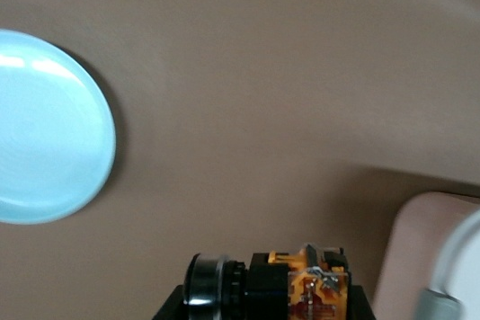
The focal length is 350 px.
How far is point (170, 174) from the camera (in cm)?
38.0
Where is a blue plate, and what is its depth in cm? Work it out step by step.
Position in the image: (57, 122)
Endpoints: (57, 48), (57, 218)
Apparent size = 218 - 48 = 170 px
Physical size: about 16.9 cm
Distance from the camera = focal length * physical size / apparent size = 350 * 16.9 / 170 = 34.8 cm
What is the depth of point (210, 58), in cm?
36.2
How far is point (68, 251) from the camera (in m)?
0.381
